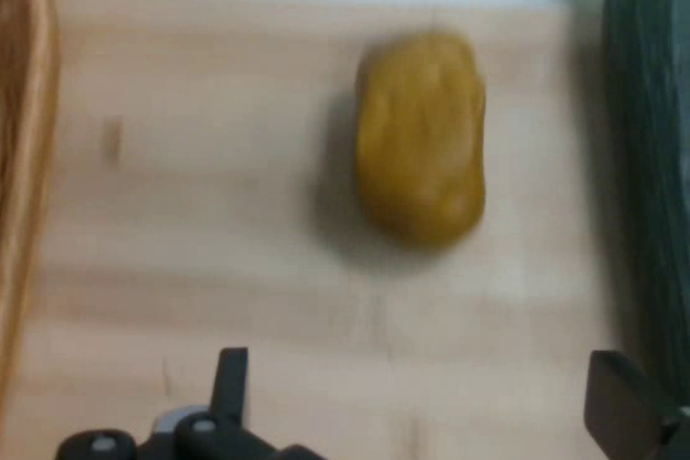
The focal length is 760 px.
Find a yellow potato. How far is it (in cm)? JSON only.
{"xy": [420, 89], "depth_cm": 31.4}
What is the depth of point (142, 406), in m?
0.331
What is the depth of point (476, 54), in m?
0.372
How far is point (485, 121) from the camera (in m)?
0.363
